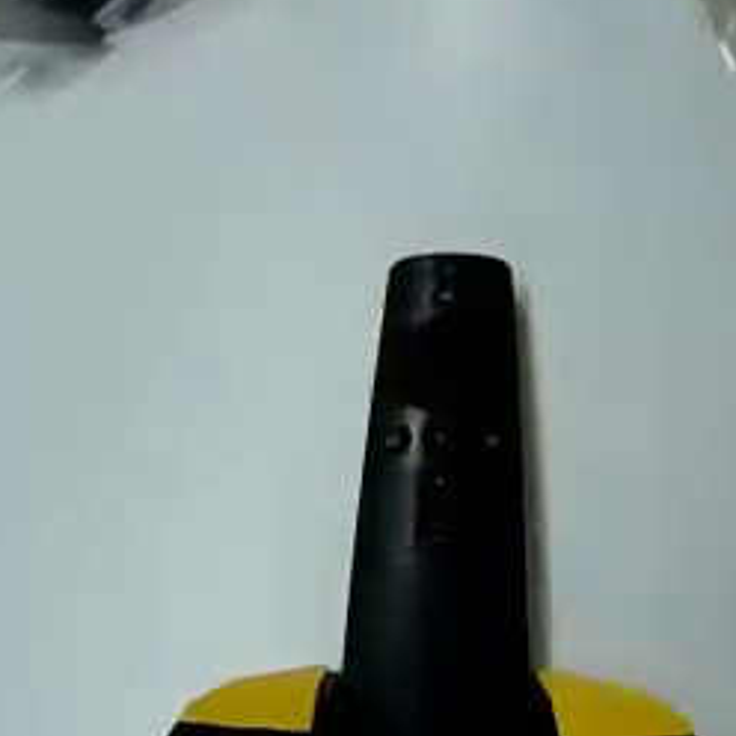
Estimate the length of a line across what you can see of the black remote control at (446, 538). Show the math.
True size ≈ 3.5 cm
Opposite edges: (357, 538), (526, 538)
Size in pixels = 526 - 357 = 169 px
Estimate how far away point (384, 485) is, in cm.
13.2
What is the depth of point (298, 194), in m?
0.244
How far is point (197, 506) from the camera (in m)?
0.161
